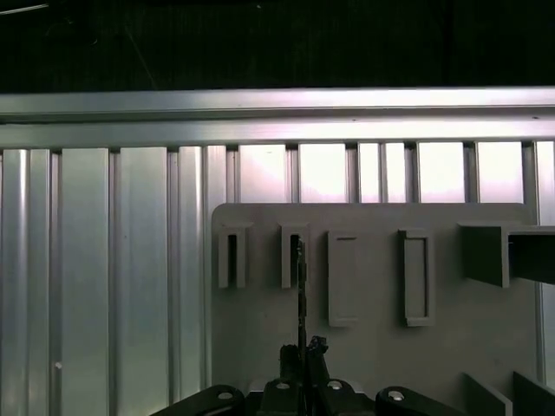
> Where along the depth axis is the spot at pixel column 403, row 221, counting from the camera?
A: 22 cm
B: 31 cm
A
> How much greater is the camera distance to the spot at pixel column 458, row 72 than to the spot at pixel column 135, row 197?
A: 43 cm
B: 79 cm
B
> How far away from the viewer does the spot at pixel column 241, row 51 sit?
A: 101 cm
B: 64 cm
A
